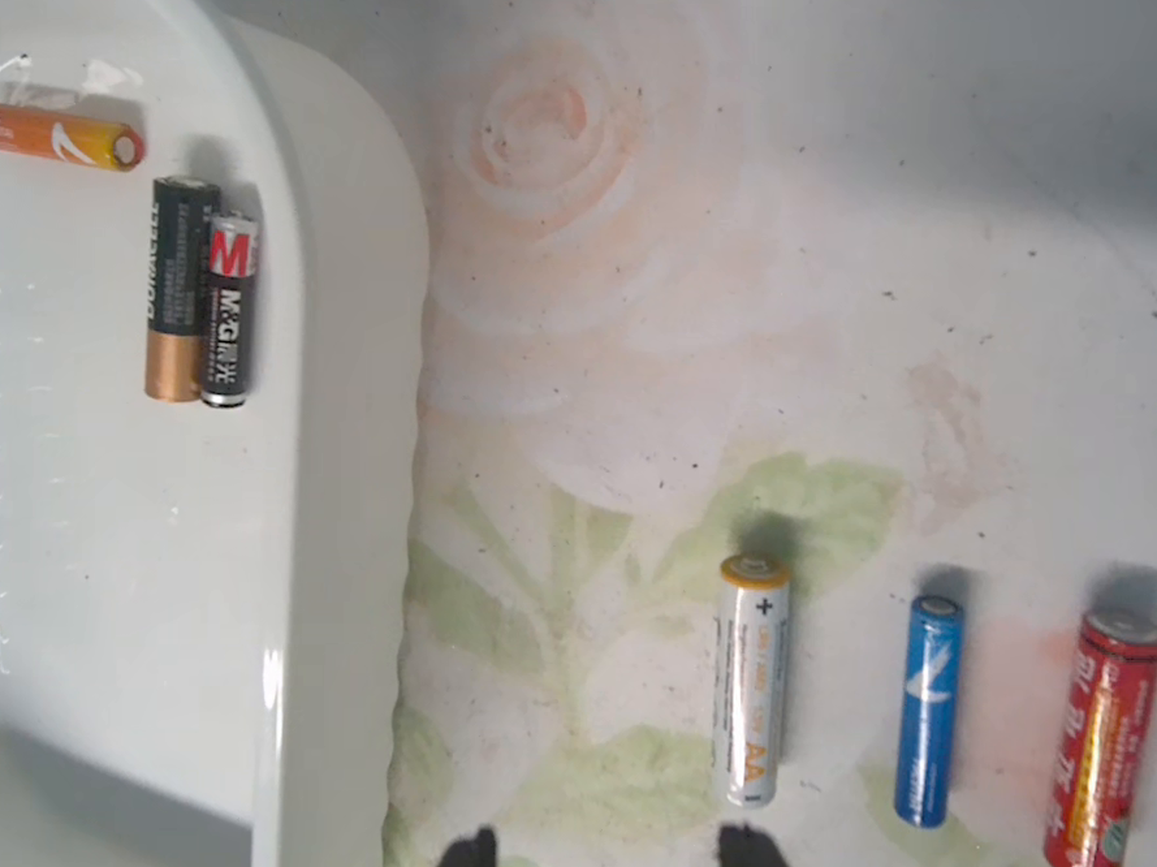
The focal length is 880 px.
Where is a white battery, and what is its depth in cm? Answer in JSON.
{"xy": [751, 626], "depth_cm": 17.7}
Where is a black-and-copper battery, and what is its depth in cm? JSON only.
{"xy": [178, 198], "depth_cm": 19.8}
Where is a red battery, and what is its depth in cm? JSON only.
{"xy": [1116, 671], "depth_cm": 15.8}
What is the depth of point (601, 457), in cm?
19.4
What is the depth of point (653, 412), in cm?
18.8
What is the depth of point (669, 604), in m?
0.195
